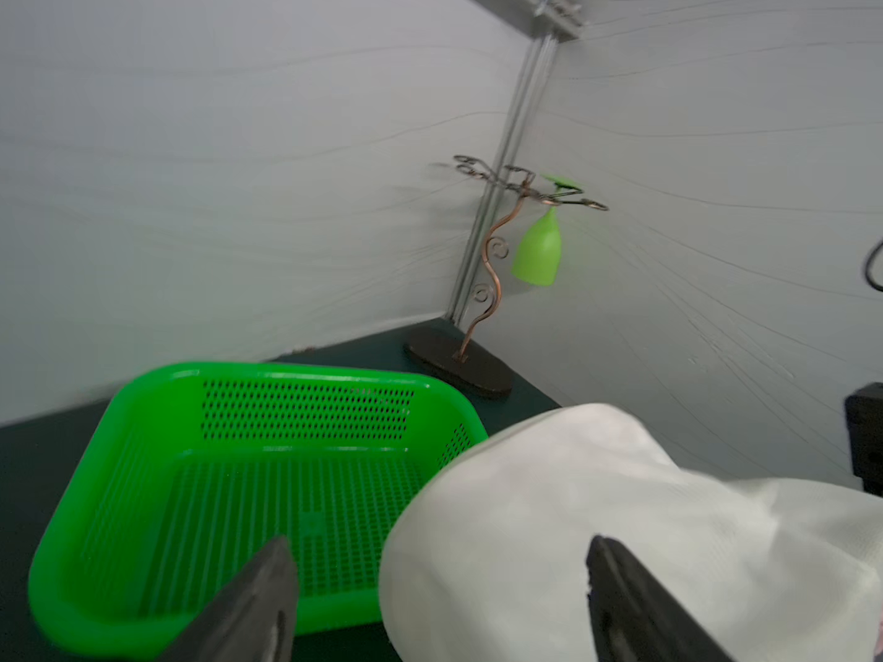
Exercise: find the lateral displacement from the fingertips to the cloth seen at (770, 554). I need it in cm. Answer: Right by 12.3 centimeters.
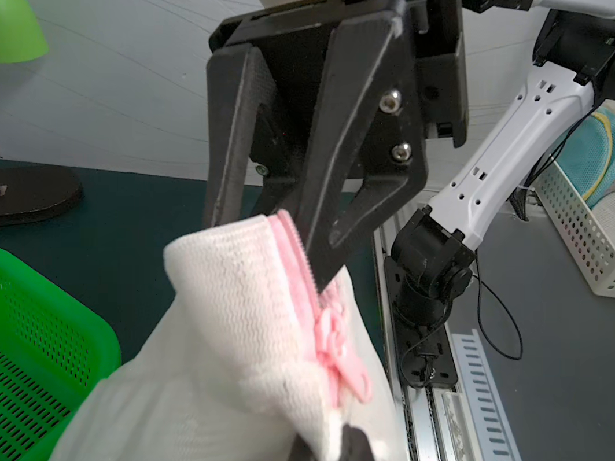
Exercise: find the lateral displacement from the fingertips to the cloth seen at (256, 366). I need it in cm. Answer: Left by 1.8 centimeters.
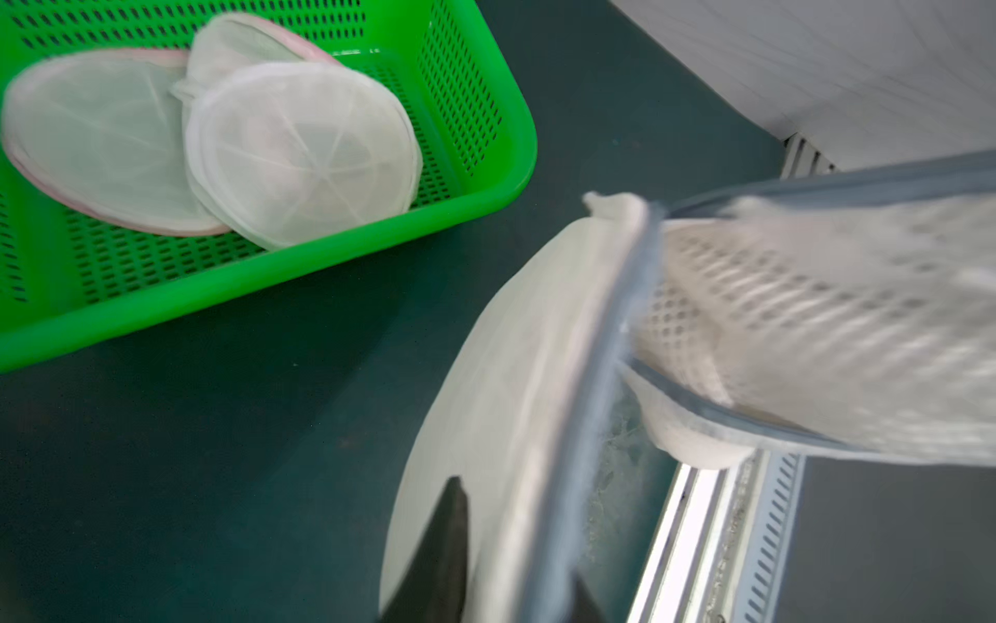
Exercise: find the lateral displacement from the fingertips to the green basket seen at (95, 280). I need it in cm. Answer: Left by 27.2 centimeters.
